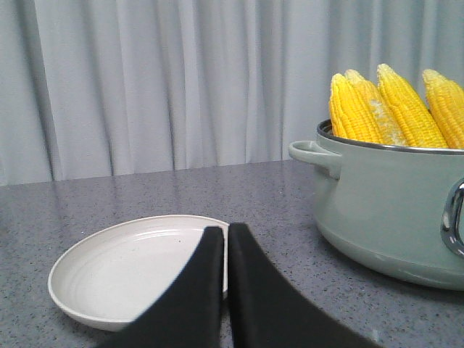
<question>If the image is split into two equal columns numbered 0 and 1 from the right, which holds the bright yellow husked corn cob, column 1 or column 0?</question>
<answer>column 0</answer>
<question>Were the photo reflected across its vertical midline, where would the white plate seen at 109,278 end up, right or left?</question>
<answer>right</answer>
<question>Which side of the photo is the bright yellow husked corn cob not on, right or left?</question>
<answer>left</answer>
